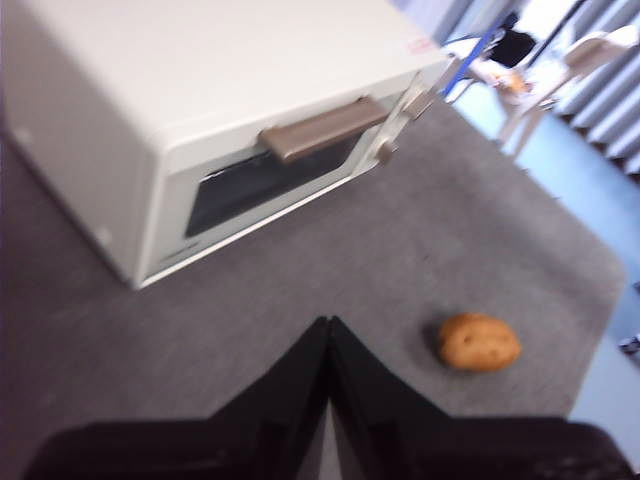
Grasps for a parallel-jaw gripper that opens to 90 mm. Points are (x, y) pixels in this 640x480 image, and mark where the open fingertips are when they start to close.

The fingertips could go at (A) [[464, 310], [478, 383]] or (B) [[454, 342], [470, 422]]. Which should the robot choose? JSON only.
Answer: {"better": "A", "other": "finger_hits_object"}

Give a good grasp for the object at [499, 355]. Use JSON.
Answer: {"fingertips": [[458, 310], [486, 382]]}

